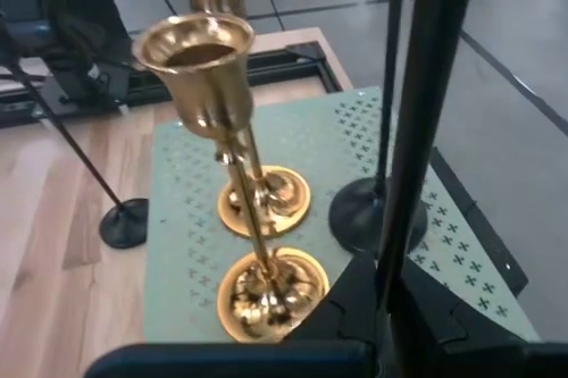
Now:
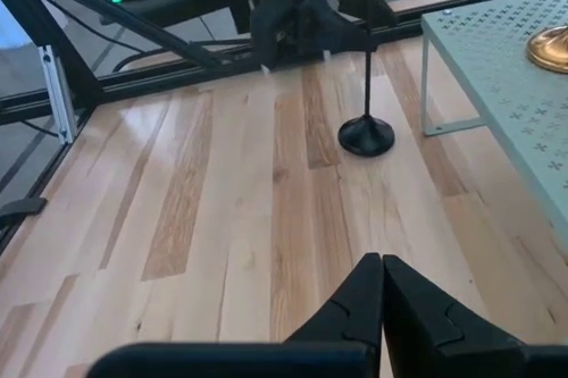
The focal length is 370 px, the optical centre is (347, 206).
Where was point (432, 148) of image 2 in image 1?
hidden
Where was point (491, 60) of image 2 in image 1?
[181, 210]
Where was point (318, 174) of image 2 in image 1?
[70, 276]
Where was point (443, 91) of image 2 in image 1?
hidden
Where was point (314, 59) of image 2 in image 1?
[109, 113]
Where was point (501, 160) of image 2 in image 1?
hidden
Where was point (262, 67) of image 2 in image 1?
[43, 121]
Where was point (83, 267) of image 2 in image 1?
out of view
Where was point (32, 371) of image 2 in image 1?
out of view
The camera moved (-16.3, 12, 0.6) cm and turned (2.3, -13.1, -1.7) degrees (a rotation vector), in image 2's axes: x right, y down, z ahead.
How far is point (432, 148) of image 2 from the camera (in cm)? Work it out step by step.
Match in image 1: hidden, so can't triangulate
Depth ≈ 42.7 cm
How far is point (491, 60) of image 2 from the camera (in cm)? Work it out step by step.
Match in image 1: (181, 210)
Lens distortion: small
With the camera's turn undone = (181, 210) rotated by (-2.3, 13.1, 1.7) degrees = (274, 221)
Shift in x = 274 - 491 = -217 px
Pixels from centre = 274 - 347 = -73 px
Depth = (focal length * move right - pixels from centre * move ahead) / shift = (370 * (-16.3) - (-73) * 0.6) / (-217) = (-6031 - (-43.8)) / (-217) = -5987.2 / (-217) = 27.6 cm
